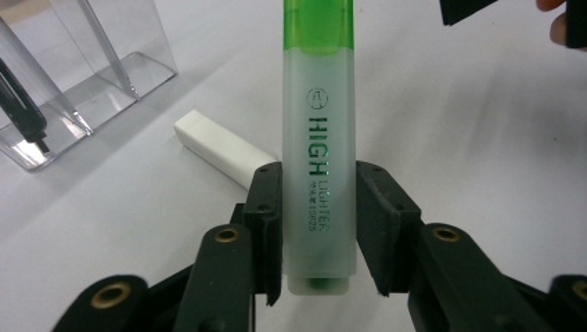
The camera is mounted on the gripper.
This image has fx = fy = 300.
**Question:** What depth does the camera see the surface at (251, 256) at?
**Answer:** 6.1 centimetres, roughly.

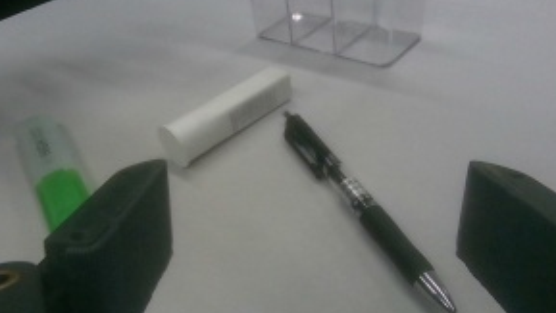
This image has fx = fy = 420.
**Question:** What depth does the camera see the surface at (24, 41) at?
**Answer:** 42.6 centimetres, roughly.

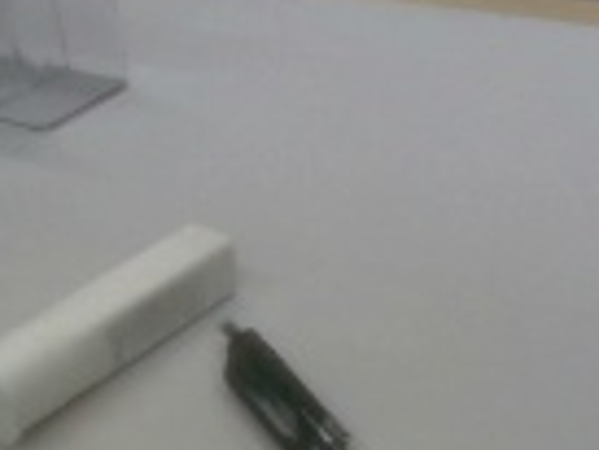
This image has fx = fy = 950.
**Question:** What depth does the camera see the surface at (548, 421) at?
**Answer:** 23.9 centimetres, roughly.

